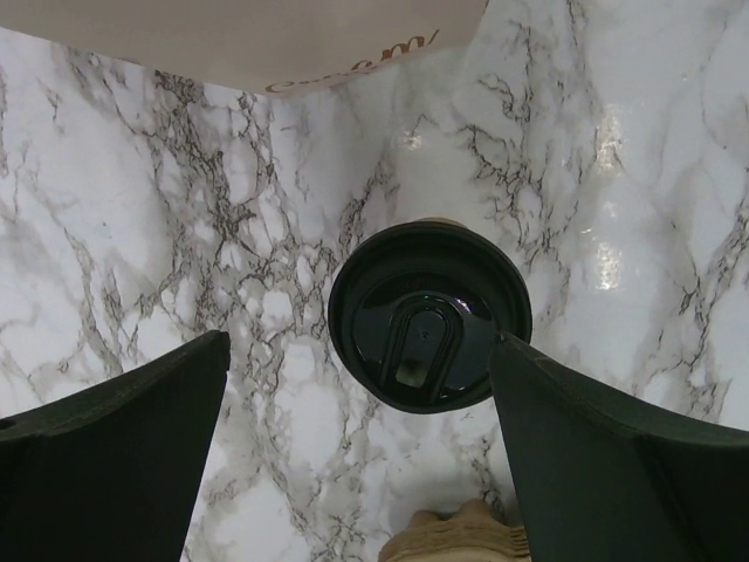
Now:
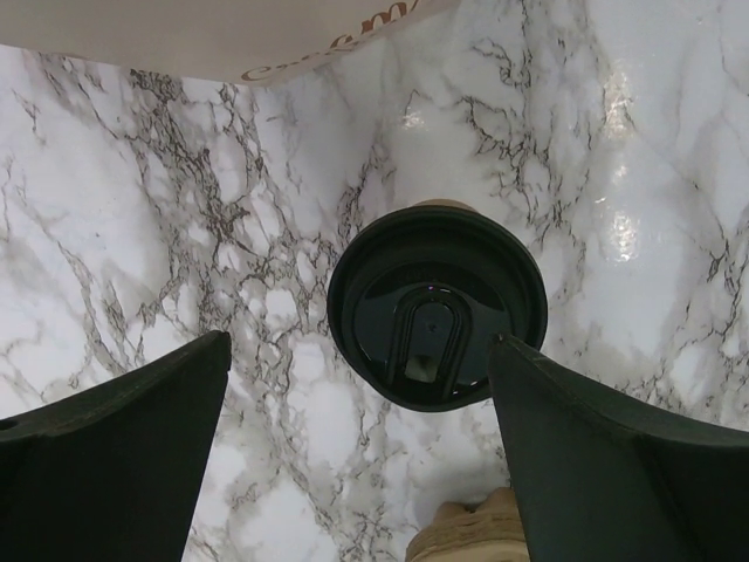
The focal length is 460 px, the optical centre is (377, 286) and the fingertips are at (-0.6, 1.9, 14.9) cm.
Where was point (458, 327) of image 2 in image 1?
[449, 335]
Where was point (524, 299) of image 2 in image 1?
[512, 313]
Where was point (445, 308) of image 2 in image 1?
[438, 317]
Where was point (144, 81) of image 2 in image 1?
[167, 82]
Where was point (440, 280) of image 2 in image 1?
[436, 290]
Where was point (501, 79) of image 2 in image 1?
[503, 111]
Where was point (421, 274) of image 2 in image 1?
[419, 284]
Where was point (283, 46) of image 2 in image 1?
[307, 63]
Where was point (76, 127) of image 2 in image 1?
[96, 119]
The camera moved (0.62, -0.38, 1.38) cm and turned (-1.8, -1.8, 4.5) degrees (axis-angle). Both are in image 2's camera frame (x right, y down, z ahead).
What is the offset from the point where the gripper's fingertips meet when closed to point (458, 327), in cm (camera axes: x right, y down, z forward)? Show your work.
Match in image 1: (449, 335)
Lens distortion: small
With the camera's turn undone = (449, 335) rotated by (1.8, 1.8, -4.5) degrees = (467, 314)
Parallax in y = 314 - 327 = -13 px
Pixels from centre = 314 - 286 = 28 px
Depth = (focal length · move down - pixels from centre · move ahead) / parallax = (460 · (-0.38) - 28 · 1.38) / (-13) = (-174.8 - 38.64) / (-13) = -213.44 / (-13) = 16.4 cm
Right of the camera = (x - centre x) · depth / focal length = (458 - 377) · 16.4 / 460 = 2.9 cm
Down from the camera = (y - centre y) · depth / focal length = (327 - 286) · 16.4 / 460 = 1.5 cm
From the fingertips = (right, down, depth) - fingertips = (2.9, 1.5, 16.4) - (-0.6, 1.9, 14.9) = (3.5, -0.4, 1.5) cm
If I closed now, would that point be between the fingertips? maybe
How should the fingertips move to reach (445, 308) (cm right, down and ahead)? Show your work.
Match in image 1: (438, 317)
Lens distortion: small
With the camera's turn undone = (438, 317) rotated by (1.8, 1.8, -4.5) degrees = (454, 297)
Parallax in y = 297 - 308 = -11 px
Pixels from centre = 297 - 286 = 11 px
Depth = (focal length · move down - pixels from centre · move ahead) / parallax = (460 · (-0.38) - 11 · 1.38) / (-11) = (-174.8 - 15.18) / (-11) = -189.98 / (-11) = 17.3 cm
Right of the camera = (x - centre x) · depth / focal length = (445 - 377) · 17.3 / 460 = 2.6 cm
Down from the camera = (y - centre y) · depth / focal length = (308 - 286) · 17.3 / 460 = 0.8 cm
From the fingertips = (right, down, depth) - fingertips = (2.6, 0.8, 17.3) - (-0.6, 1.9, 14.9) = (3.2, -1.1, 2.4) cm
If I closed now, would that point be between the fingertips? no
